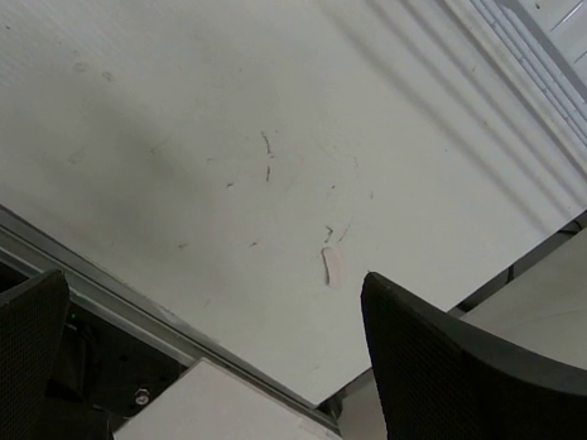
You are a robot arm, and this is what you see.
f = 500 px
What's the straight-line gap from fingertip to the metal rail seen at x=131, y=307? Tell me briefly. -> Close to 22.9 centimeters.
